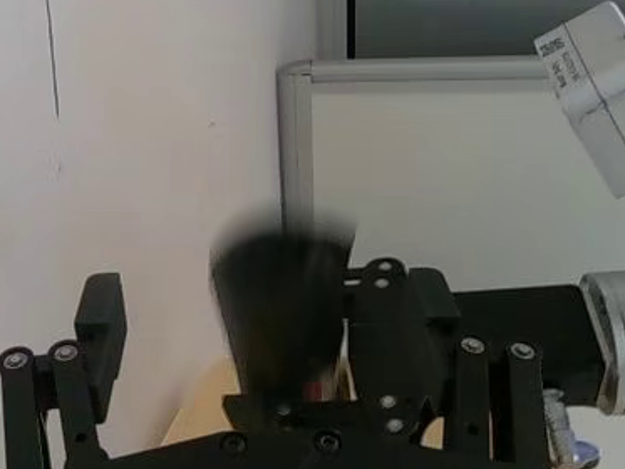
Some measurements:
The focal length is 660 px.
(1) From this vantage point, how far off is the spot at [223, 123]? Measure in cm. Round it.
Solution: Depth: 59cm.
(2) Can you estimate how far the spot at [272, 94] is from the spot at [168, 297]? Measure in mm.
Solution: ~371mm
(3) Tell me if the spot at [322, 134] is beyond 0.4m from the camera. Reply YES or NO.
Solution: YES.
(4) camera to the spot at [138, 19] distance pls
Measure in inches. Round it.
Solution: About 15in from the camera.
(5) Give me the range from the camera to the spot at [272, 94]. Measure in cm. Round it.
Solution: That's 77cm.
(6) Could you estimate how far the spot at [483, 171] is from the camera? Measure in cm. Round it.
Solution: It's roughly 80cm from the lens.
